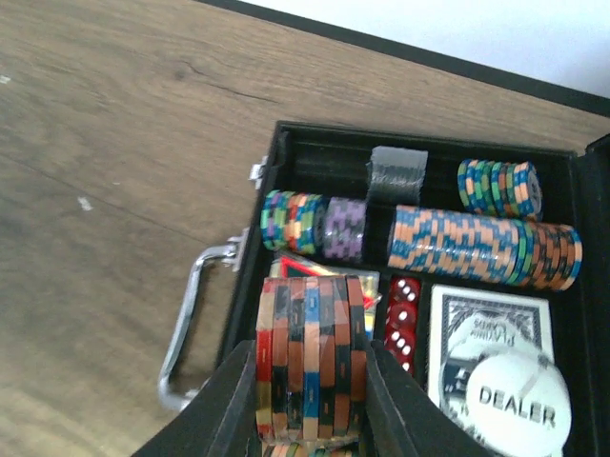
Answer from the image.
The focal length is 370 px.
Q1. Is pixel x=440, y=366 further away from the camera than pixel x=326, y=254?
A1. No

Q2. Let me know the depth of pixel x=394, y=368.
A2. 7.4 cm

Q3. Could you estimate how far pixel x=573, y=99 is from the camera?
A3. 30.7 cm

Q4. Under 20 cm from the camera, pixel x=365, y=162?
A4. No

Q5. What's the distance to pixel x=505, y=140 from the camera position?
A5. 28.7 cm

